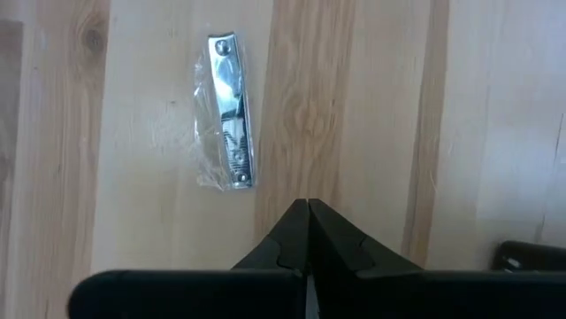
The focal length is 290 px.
**Question:** What's the distance to the point at (156, 246) from the camera position?
**Answer:** 160 mm.

**Question:** Would the point at (475, 215) be more than 300 mm from the camera in this shot?
**Answer:** No.

**Question:** Depth estimate for the point at (286, 171), please.
**Answer:** 163 mm.

